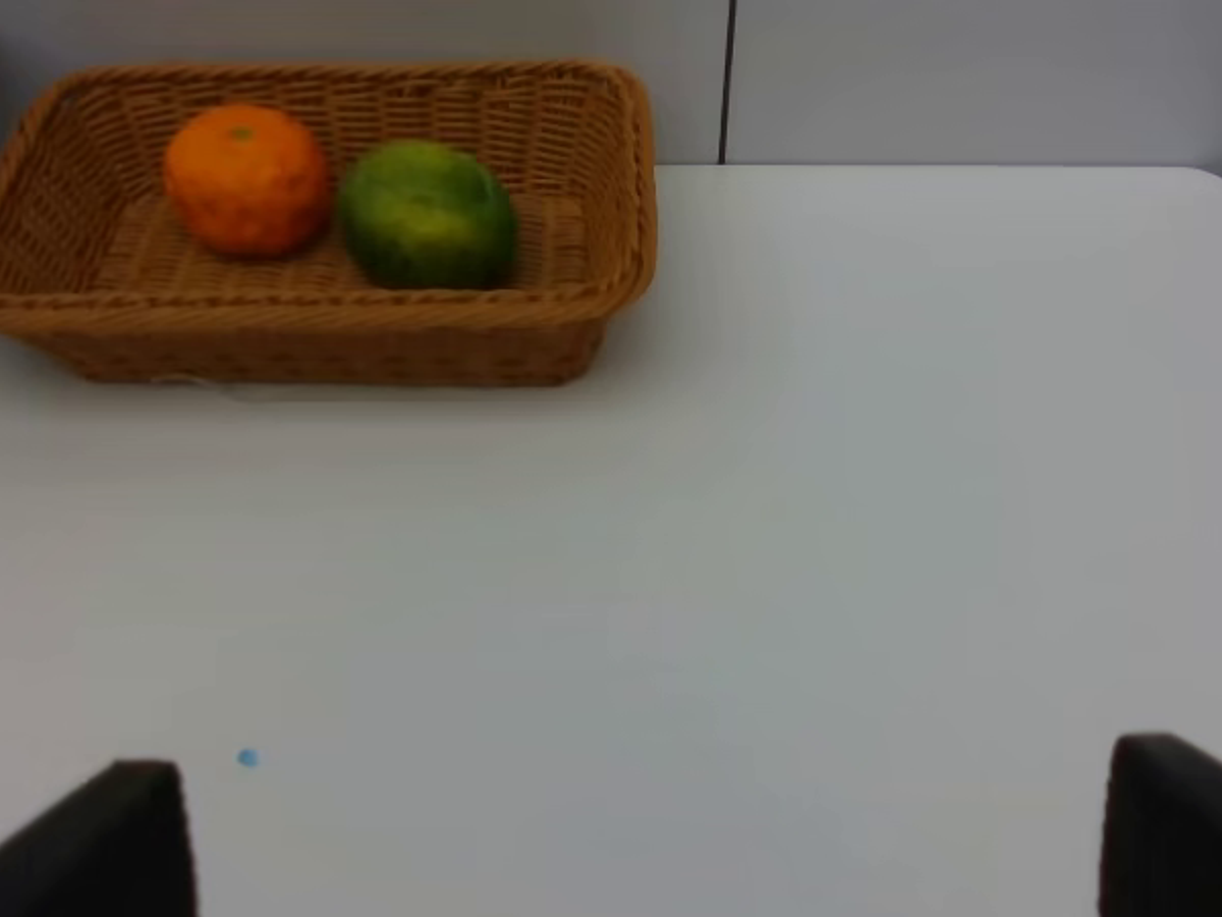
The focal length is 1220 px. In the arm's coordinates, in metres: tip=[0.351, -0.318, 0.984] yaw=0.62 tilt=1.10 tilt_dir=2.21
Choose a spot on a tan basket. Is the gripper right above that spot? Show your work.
Tan basket: pixel (302, 339)
Where the gripper would land: below the image
Gap right in the image ≈ -0.134 m
Gap up in the image ≈ 0.325 m
Image right, in the arm's axes = (cos(yaw), sin(yaw)) = (cos(0.62), sin(0.62)) = (0.814, 0.581)
Image up, in the arm's axes = (-sin(yaw), cos(yaw)) = (-0.581, 0.814)
Move = gap right × image right + gap up × image up = -0.134 × (0.814, 0.581) + 0.325 × (-0.581, 0.814) = (-0.298, 0.187) m
New position = tip + move = (0.351, -0.318) + (-0.298, 0.187) = (0.053, -0.131) m
Length of the move = √((-0.298)² + 0.187²) = 0.352 m
Lined up (within 0.02 m)? 0.352 ≥ 0.02, so no
